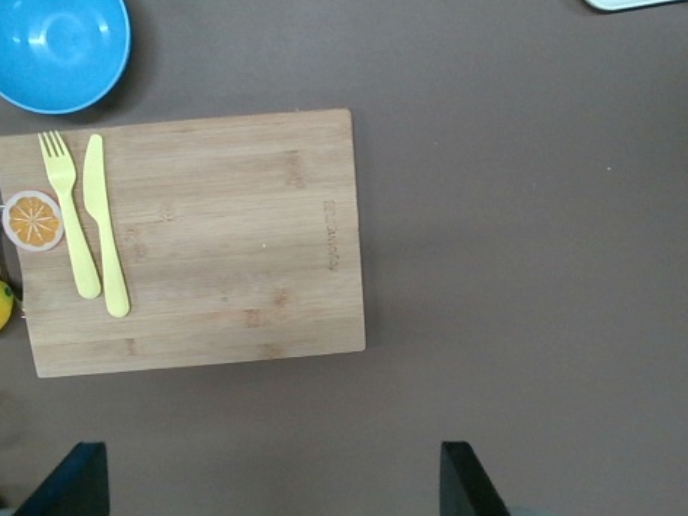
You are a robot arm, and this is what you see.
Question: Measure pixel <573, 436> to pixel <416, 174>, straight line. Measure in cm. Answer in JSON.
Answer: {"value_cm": 33.7}

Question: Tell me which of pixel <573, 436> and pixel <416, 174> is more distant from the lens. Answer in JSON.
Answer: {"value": "pixel <573, 436>"}

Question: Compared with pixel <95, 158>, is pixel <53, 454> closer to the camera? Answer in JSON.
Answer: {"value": false}

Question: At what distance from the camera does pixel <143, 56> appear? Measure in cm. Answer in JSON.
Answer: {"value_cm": 49.8}

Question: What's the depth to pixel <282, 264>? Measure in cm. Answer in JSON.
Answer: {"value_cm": 54.1}

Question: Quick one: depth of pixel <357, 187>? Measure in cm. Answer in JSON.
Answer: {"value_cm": 54.4}

